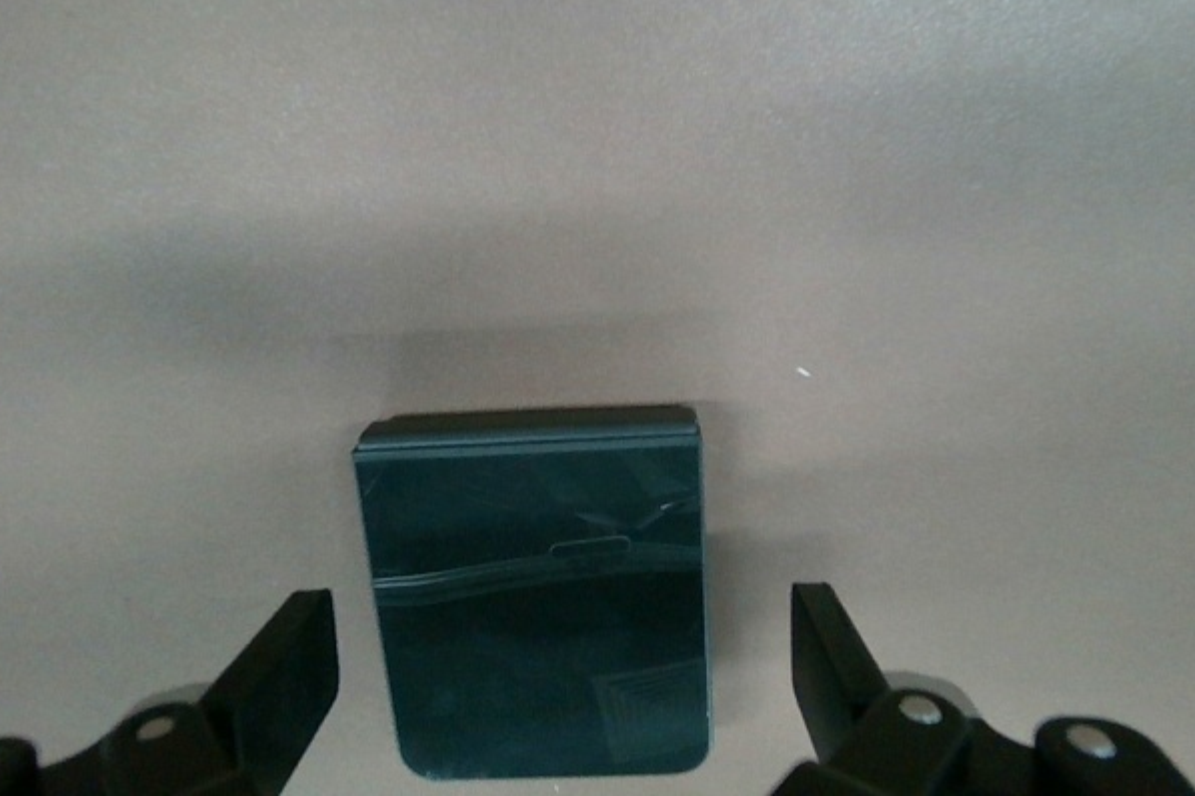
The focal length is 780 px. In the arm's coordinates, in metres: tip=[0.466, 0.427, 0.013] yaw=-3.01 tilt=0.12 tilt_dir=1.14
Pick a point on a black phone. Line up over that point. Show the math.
Black phone: pixel (535, 589)
Going straight down, the gripper lands at: (564, 599)
Gap right in the picture ≈ -0.006 m
Gap up in the picture ≈ 0.002 m
Picture right, in the arm's axes = (cos(yaw), sin(yaw)) = (cos(-3.01), sin(-3.01)) = (-0.991, -0.131)
Picture up, in the arm's axes = (-sin(yaw), cos(yaw)) = (0.131, -0.991)
Move = gap right · picture right + gap up · picture up = -0.006 · (-0.991, -0.131) + 0.002 · (0.131, -0.991) = (0.006, -0.001) m
Target = tip + move = (0.466, 0.427) + (0.006, -0.001) = (0.472, 0.426) m
Distance to move = √(0.006² + (-0.001)²) = 0.006 m
Already lined up (within 0.02 m)? 0.006 < 0.02, so yes
